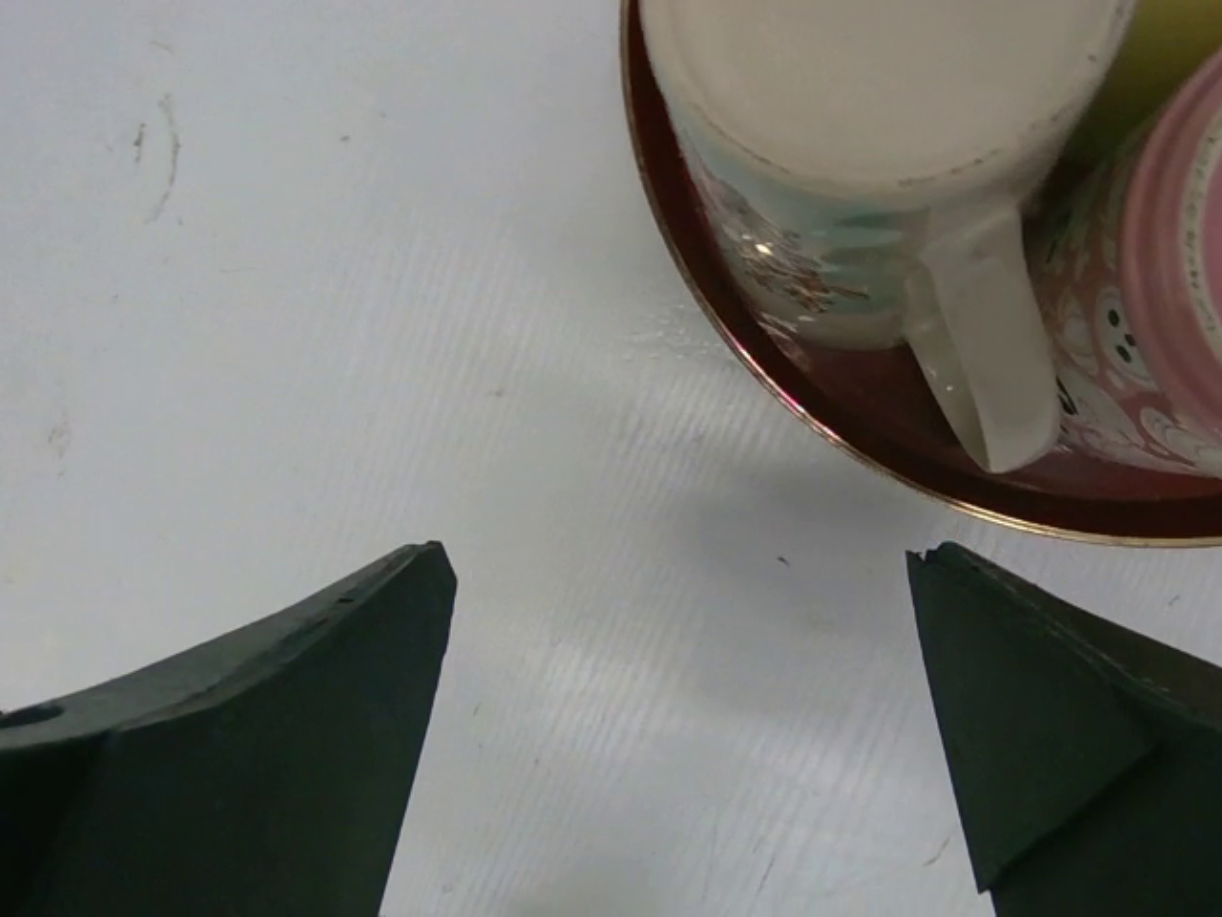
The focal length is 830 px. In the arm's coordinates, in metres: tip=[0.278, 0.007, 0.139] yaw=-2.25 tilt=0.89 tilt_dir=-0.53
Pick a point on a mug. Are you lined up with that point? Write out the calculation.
Mug: pixel (871, 115)
Spot straight below the gripper: (751, 517)
Offset right in the image ≈ 0.033 m
Offset up in the image ≈ 0.070 m
Image right, in the arm's axes = (cos(yaw), sin(yaw)) = (cos(-2.25), sin(-2.25)) = (-0.628, -0.778)
Image up, in the arm's axes = (-sin(yaw), cos(yaw)) = (0.778, -0.628)
Move = offset right × image right + offset up × image up = 0.033 × (-0.628, -0.778) + 0.070 × (0.778, -0.628) = (0.034, -0.070) m
Target = tip + move = (0.278, 0.007) + (0.034, -0.070) = (0.312, -0.063) m
Distance to move = √(0.034² + (-0.070)²) = 0.078 m
Lined up (within 0.02 m)? 0.078 ≥ 0.02, so no
